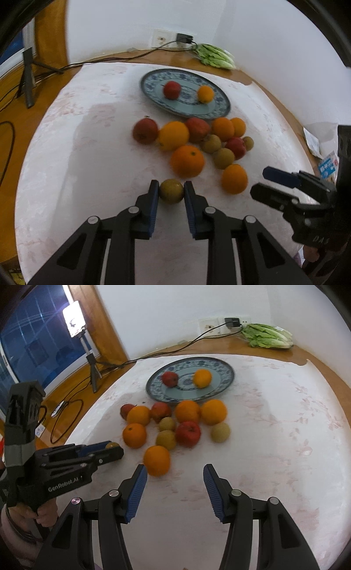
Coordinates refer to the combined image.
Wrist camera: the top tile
- For a 0.012 m opening, is the red apple seen at 172,90 narrow enough? True or false?
- False
- how far away is the blue-patterned plate seen at 219,110 from the camera in this shot
(in m)
- 0.226 m
- How far is the orange seen at 205,93 from the blue-patterned plate seen at 219,110 (m)?
- 0.040 m
